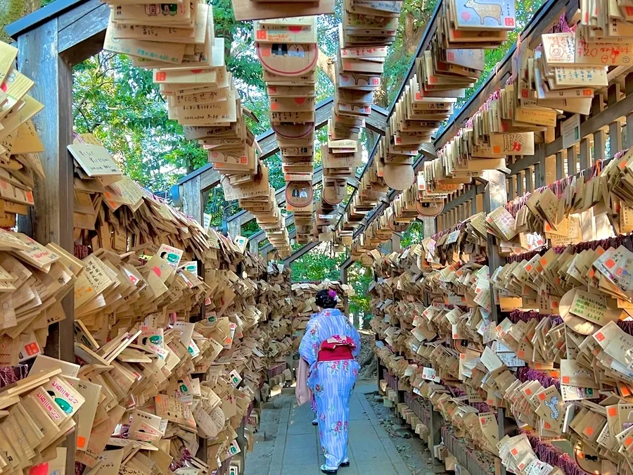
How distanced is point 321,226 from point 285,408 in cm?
258

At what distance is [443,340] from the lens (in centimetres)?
526

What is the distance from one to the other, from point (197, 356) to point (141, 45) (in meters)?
2.13

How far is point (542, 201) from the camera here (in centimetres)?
253

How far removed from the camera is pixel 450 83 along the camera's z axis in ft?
7.27

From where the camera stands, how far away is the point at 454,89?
90.7 inches

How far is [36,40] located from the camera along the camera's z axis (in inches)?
72.6

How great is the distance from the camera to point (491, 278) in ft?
11.1

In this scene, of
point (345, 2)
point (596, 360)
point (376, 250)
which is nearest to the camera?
point (345, 2)

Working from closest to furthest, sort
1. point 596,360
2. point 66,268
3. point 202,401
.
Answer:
point 66,268
point 596,360
point 202,401

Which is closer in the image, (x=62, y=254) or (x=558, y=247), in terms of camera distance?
(x=62, y=254)

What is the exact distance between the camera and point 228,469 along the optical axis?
188 inches

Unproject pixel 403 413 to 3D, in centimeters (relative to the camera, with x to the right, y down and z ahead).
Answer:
(100, 202, 725)

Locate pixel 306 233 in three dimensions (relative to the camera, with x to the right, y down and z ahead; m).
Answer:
(-0.15, -0.05, 9.63)

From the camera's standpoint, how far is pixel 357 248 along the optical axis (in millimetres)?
10723

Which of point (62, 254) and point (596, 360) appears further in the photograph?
point (596, 360)

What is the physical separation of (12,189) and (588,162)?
220cm

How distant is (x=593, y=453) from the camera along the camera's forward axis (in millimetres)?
2350

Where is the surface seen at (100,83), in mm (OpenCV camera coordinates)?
(-2465, -1758, 7336)

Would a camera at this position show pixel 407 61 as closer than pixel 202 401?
No

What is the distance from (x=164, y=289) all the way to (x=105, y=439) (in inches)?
22.4

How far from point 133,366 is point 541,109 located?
1697 mm

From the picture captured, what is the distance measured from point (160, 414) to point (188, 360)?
1.20 ft
